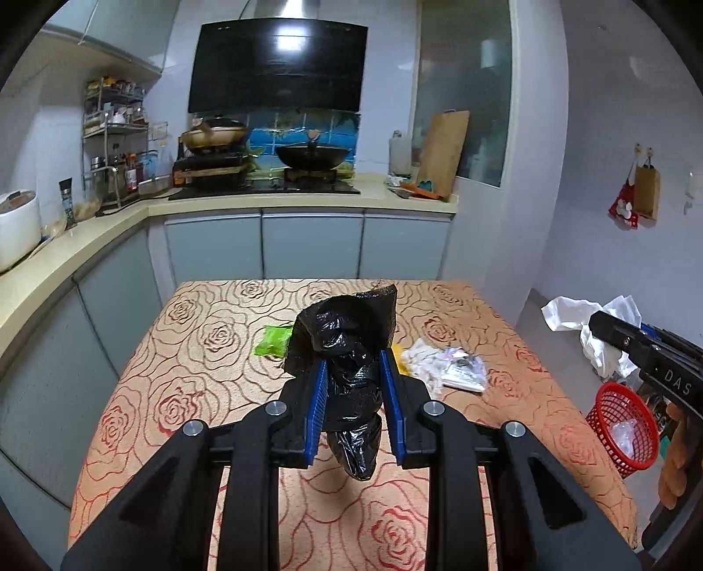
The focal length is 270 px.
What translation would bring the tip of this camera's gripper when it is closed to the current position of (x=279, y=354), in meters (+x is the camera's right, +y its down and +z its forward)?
(-0.097, 0.050, 0.221)

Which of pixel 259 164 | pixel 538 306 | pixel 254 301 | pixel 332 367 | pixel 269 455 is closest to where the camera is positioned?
pixel 269 455

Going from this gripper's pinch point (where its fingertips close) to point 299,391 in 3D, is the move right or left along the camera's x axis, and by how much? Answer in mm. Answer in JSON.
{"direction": "left", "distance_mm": 18}

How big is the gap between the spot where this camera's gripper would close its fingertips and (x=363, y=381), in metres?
0.02

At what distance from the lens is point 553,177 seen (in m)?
0.74

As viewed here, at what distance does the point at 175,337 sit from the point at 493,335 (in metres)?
0.54

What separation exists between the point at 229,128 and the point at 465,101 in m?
0.95

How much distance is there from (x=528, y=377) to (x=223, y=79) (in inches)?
59.93

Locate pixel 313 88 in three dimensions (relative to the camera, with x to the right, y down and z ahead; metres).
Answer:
(-0.182, -0.981, 1.024)

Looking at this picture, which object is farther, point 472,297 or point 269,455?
point 472,297

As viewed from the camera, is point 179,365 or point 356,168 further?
point 356,168

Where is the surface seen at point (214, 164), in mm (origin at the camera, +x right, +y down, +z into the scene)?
(-510, -477, 837)

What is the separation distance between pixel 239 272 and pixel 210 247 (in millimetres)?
143

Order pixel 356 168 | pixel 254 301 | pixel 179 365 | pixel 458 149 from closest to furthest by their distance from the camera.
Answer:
1. pixel 179 365
2. pixel 254 301
3. pixel 458 149
4. pixel 356 168

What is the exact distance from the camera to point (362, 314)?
0.11m

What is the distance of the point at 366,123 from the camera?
1.25m

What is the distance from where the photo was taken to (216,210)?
2.649ft

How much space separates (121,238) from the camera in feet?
1.88

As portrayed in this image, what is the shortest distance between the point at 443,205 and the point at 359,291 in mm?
679

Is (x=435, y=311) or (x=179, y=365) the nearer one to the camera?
(x=179, y=365)

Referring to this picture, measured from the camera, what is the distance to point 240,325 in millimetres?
405

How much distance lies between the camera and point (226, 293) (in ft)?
1.59

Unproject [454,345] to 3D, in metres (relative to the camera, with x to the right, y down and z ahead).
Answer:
(0.165, 0.087, 0.407)

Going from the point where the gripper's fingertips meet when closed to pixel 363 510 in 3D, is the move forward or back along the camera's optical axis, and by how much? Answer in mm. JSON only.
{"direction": "forward", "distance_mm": 55}

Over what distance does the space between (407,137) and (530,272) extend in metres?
0.96

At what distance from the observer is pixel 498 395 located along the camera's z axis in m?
0.31

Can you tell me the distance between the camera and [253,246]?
2.952 feet
